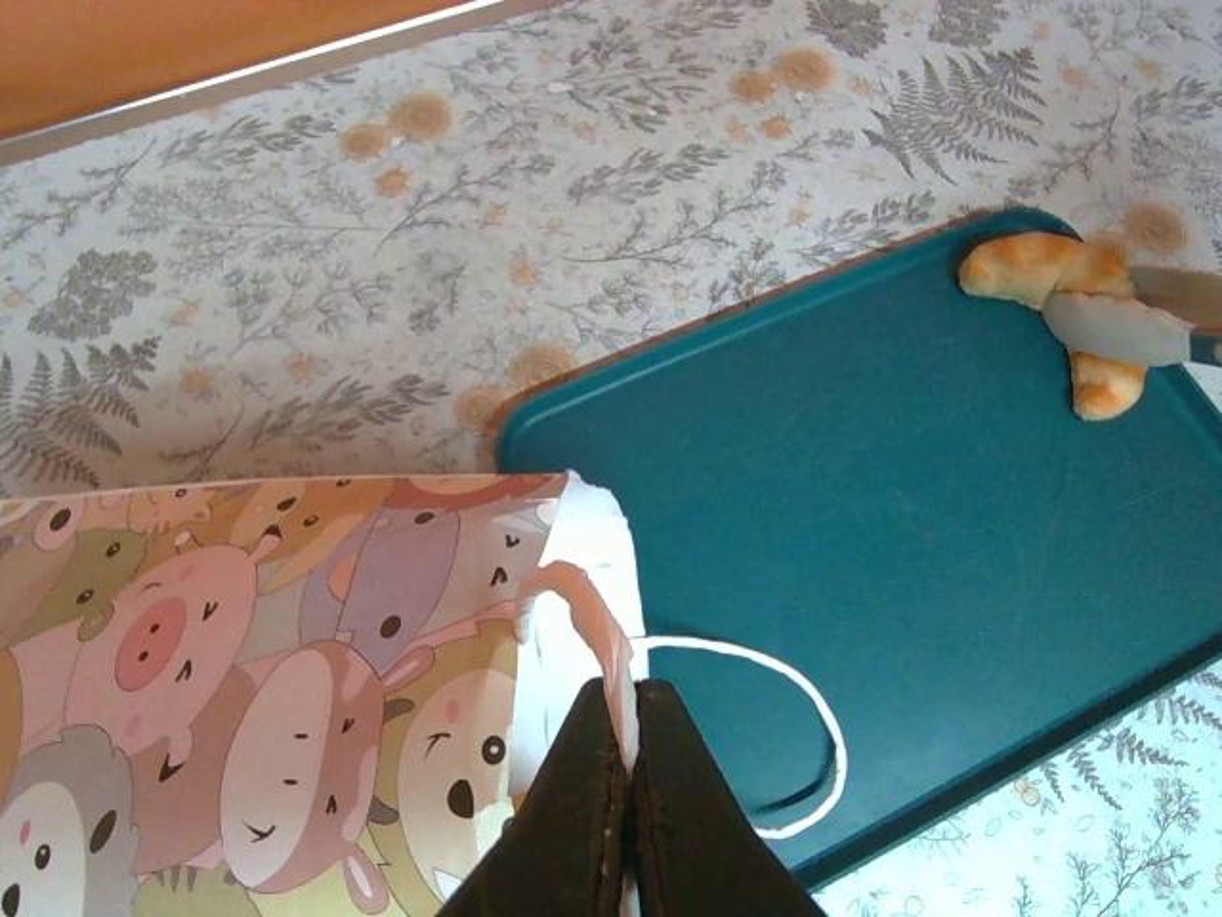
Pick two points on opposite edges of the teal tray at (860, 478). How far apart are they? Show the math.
Real size ≈ 27.1 cm
Edges: (775, 298), (1044, 757)
Size in the image = √((1044 − 775)² + (757 − 298)²) = 532 px
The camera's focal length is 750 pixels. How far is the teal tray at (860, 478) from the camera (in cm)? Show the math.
Depth = focal length × real size / size in the image = 750 × 27.1 / 532 = 38.2 cm
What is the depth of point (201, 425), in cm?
40.0
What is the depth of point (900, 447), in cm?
40.6
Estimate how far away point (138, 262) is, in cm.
43.2
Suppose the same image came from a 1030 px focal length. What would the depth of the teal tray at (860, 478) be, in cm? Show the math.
Depth = focal length × real size / size in the image = 1030 × 27.1 / 532 = 52.5 cm
